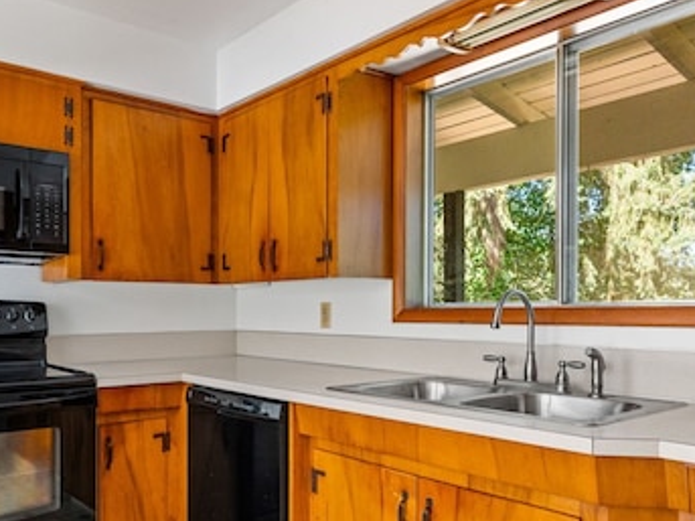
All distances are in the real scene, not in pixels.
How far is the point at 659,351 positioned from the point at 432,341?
2.58 feet

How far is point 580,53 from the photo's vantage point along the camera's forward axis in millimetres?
2315

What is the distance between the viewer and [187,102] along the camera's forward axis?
10.0ft

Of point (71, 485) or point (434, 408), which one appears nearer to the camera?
point (434, 408)

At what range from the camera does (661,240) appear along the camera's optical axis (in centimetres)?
208

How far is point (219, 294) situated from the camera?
3409mm

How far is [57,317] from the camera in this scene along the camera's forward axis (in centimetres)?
281

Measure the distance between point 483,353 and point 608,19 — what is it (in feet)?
3.63

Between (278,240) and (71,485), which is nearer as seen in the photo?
(71,485)

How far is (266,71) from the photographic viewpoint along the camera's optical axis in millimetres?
2882

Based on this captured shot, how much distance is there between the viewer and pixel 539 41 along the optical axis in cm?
233

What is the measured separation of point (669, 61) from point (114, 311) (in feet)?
7.77

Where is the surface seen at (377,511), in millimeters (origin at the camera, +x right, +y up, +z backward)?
(81, -700, -1814)

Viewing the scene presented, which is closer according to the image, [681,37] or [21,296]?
[681,37]

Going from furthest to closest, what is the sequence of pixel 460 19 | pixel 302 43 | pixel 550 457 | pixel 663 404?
1. pixel 302 43
2. pixel 460 19
3. pixel 663 404
4. pixel 550 457

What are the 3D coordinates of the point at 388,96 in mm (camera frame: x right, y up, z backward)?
(151, 650, -2743)

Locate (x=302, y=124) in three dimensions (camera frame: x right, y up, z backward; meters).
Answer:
(-0.19, 0.54, -2.69)

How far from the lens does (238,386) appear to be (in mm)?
2241

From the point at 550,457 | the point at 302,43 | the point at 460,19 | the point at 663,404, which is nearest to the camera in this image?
the point at 550,457

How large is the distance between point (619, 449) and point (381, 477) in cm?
68

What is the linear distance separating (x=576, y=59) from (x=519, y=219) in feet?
1.80

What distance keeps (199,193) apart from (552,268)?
1.63 meters

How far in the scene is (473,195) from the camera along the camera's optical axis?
263cm
